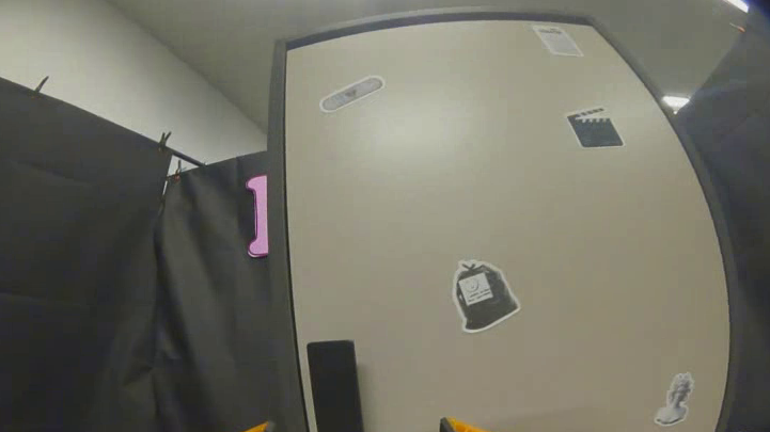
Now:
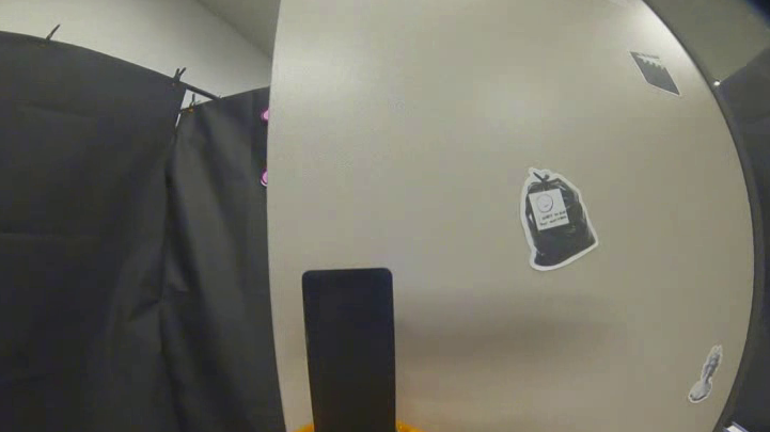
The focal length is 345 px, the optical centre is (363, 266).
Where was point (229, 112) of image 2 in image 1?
[214, 180]
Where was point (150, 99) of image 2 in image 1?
[137, 165]
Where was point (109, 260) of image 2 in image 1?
[103, 325]
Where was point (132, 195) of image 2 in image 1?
[124, 263]
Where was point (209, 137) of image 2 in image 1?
[196, 205]
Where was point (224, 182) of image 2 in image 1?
[211, 252]
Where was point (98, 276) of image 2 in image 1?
[94, 340]
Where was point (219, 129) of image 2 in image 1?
[205, 197]
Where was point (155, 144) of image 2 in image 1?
[144, 213]
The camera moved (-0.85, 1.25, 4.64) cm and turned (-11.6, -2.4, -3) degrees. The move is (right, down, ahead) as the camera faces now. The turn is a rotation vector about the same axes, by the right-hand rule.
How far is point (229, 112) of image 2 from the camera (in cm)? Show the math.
Match in image 1: (214, 180)
Lens distortion: too large to triangulate
Depth ≈ 101.6 cm
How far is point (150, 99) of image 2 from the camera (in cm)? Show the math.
Match in image 1: (137, 165)
Lens distortion: too large to triangulate
Depth ≈ 80.5 cm
